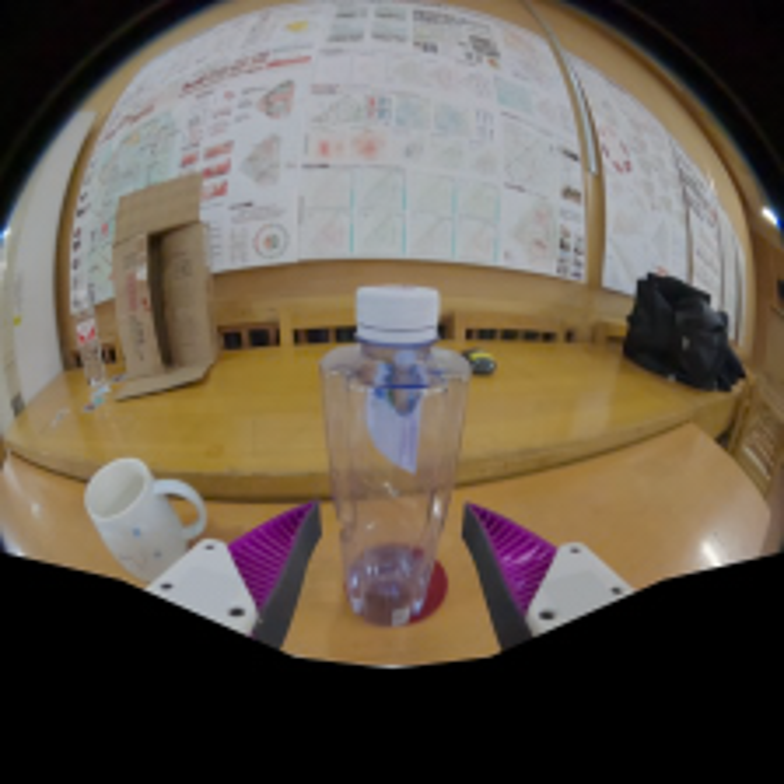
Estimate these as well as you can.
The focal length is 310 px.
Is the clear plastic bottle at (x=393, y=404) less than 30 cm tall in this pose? Yes.
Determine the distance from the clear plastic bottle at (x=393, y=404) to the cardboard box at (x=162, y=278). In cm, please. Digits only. 63.3
